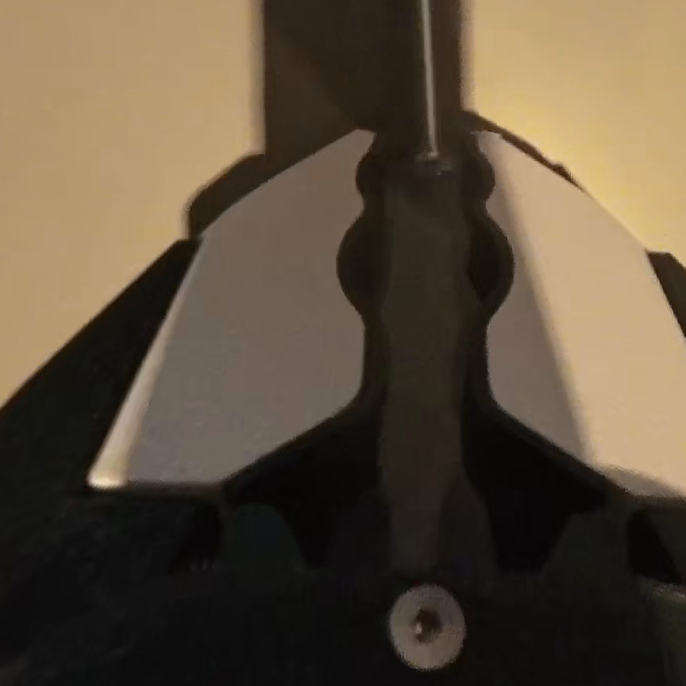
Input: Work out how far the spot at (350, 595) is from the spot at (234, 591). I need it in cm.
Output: 0.9 centimeters
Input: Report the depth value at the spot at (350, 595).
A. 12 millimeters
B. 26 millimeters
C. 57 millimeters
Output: C
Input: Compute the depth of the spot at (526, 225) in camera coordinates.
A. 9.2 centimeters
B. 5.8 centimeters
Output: A
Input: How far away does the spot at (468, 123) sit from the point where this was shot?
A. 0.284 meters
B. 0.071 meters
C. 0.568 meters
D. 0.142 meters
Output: D
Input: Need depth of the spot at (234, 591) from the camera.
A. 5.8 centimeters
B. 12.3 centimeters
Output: A
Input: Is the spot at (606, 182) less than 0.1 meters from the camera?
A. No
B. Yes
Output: A
